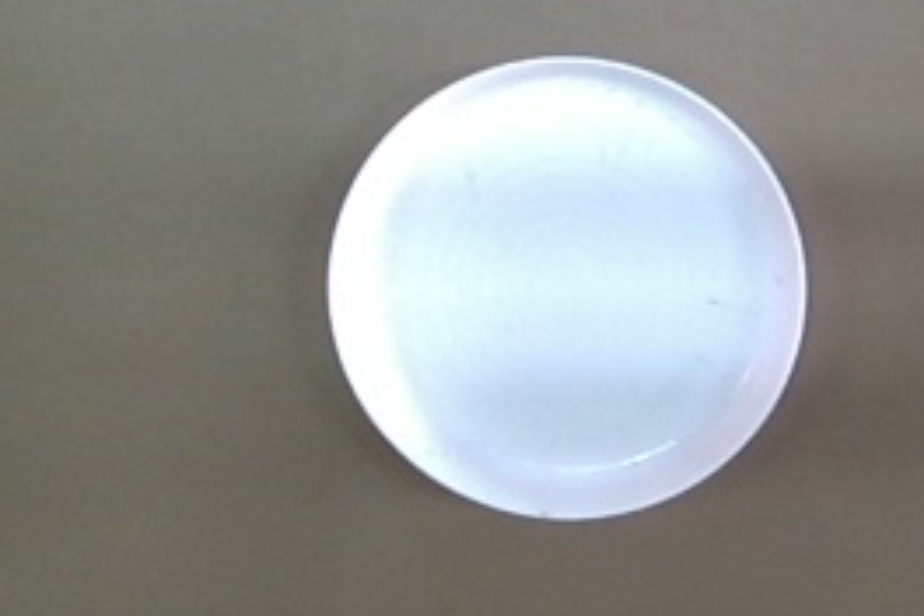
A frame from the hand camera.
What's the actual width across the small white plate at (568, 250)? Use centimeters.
about 18.5 centimeters
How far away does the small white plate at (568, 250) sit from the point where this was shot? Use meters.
about 0.540 meters
